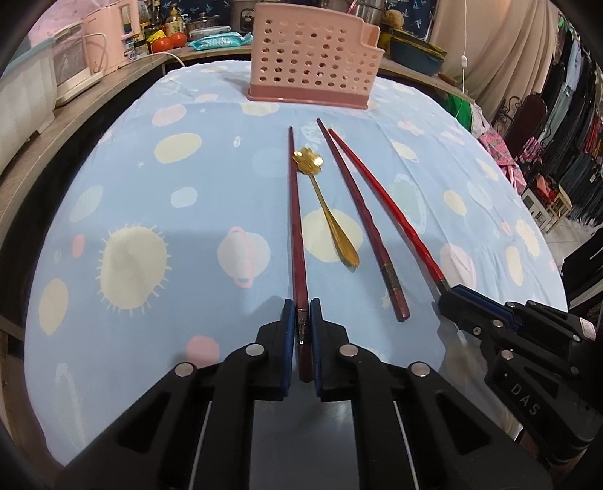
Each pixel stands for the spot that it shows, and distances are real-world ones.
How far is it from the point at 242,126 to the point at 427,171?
0.216 m

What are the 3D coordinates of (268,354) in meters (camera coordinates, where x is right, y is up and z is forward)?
(-0.012, -0.041, 0.078)

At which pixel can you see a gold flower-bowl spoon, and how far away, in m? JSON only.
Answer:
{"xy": [328, 211], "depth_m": 0.176}

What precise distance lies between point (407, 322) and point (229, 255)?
12.4cm

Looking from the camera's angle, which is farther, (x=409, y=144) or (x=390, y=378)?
(x=409, y=144)

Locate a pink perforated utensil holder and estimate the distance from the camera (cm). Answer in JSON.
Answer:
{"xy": [313, 57], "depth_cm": 22.9}

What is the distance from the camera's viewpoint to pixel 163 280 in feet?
0.420

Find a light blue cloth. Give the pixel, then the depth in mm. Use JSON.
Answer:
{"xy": [170, 211], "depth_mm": 156}

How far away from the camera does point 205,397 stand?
0.207 feet

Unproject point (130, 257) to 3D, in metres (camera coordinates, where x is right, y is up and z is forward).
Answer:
(-0.121, -0.009, 0.131)

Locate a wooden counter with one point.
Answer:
(75, 109)

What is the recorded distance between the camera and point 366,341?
4.97 inches

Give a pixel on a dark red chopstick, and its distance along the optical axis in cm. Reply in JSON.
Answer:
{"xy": [295, 211], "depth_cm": 17.0}

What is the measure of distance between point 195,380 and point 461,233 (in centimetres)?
23.6

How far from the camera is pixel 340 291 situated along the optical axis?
5.58 inches

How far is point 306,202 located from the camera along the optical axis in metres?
0.178

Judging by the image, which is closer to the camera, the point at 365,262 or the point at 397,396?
the point at 397,396

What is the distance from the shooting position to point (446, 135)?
0.314 m

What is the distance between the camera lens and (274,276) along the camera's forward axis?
5.60 inches

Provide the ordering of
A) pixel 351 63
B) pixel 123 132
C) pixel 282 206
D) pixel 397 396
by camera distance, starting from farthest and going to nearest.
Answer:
pixel 351 63 → pixel 123 132 → pixel 282 206 → pixel 397 396

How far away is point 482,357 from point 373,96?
426mm

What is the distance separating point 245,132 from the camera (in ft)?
0.727

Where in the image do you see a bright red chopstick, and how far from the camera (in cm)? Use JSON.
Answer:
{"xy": [381, 196], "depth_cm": 19.3}
